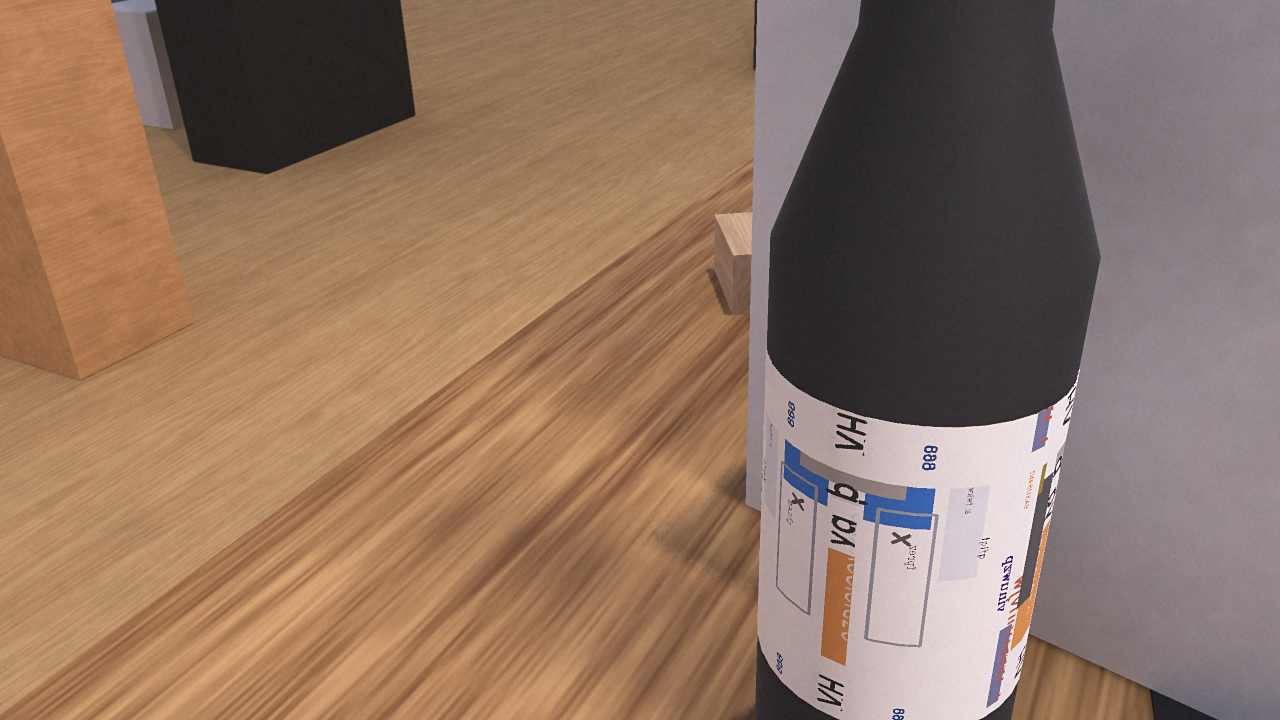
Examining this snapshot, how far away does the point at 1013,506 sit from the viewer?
19.4 cm

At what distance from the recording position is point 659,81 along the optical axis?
3.390 metres

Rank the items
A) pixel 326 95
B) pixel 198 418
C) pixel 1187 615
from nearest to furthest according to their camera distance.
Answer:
pixel 1187 615, pixel 198 418, pixel 326 95

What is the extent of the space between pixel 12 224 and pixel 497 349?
1.461 m

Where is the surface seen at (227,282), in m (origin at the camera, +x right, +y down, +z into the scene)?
(-0.808, -0.152, 2.047)

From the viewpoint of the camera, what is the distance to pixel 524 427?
0.404 meters

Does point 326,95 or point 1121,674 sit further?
point 326,95

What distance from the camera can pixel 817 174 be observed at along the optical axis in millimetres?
184

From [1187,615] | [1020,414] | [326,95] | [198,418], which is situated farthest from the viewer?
[326,95]

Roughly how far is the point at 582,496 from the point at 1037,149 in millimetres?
226

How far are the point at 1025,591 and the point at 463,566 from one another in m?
0.181

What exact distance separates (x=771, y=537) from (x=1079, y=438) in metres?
0.095

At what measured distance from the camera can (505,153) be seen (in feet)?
9.005

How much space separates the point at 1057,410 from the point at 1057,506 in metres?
0.096

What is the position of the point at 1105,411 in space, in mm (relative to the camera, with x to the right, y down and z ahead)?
(114, 13, 256)

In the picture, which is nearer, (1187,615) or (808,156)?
(808,156)

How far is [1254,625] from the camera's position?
0.825 ft

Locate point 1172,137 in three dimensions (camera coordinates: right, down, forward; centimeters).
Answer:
(11.3, -4.7, 22.2)

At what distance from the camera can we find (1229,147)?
0.216 metres

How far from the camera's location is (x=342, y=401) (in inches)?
63.94

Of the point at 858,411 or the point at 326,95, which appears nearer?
the point at 858,411

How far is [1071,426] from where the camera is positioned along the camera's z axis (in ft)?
0.864

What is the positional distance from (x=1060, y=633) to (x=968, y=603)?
106mm
